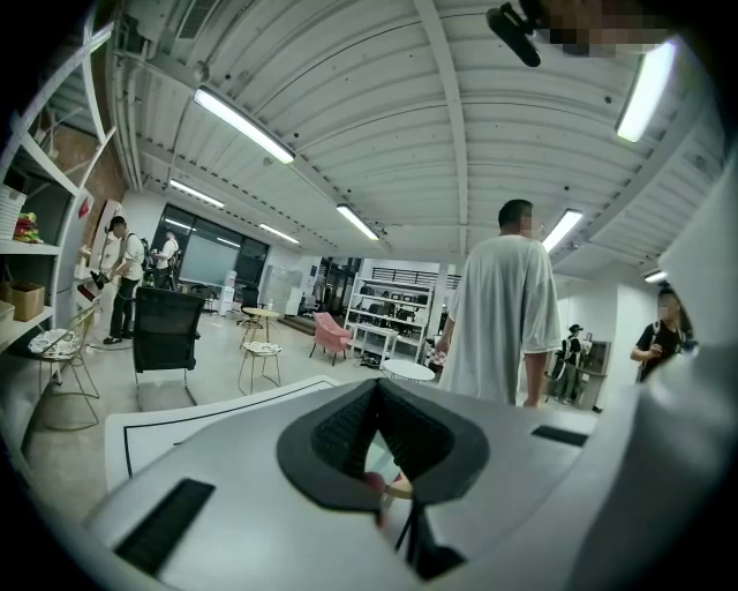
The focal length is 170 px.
What depth would a depth sensor at the camera report for pixel column 386, row 181? Reply in plain English.
I'd say 2.15 meters.
What depth would a depth sensor at the camera report for pixel column 248, row 282? Reply in plain English.
I'd say 4.29 meters.
What depth would a depth sensor at the camera report for pixel column 346, row 144? Reply in plain English.
I'd say 1.61 meters.
What depth would a depth sensor at the camera report for pixel column 348, row 286? Reply in plain English.
I'd say 4.94 meters.
What depth would a depth sensor at the camera report for pixel column 340, row 307? Reply in plain English.
I'd say 4.93 meters.
What depth would a depth sensor at the camera report for pixel column 397, row 254? Reply in plain English.
I'd say 4.29 meters.
